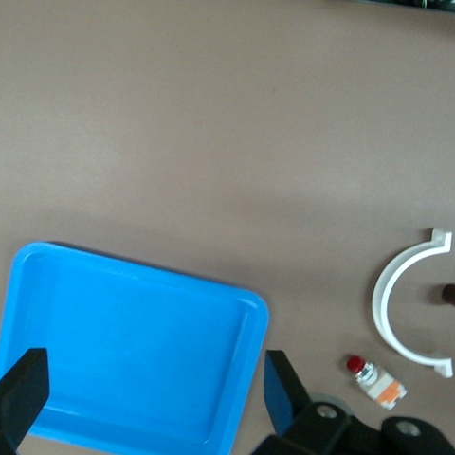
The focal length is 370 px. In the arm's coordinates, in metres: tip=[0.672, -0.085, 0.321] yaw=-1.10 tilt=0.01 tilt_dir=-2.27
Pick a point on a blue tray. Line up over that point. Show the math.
Blue tray: at (154, 348)
Going straight down, the gripper lands at: (171, 255)
Error right in the image ≈ -0.027 m
Error up in the image ≈ -0.130 m
Image right, in the arm's axes = (cos(yaw), sin(yaw)) = (cos(-1.10), sin(-1.10)) = (0.454, -0.891)
Image up, in the arm's axes = (-sin(yaw), cos(yaw)) = (0.891, 0.454)
Move = error right × image right + error up × image up = -0.027 × (0.454, -0.891) + (-0.130) × (0.891, 0.454) = (-0.128, -0.035) m
Target = tip + move = (0.672, -0.085) + (-0.128, -0.035) = (0.544, -0.120) m
Length of the move = √((-0.128)² + (-0.035)²) = 0.133 m
Lined up to begin with (within 0.02 m)? 0.133 ≥ 0.02, so no
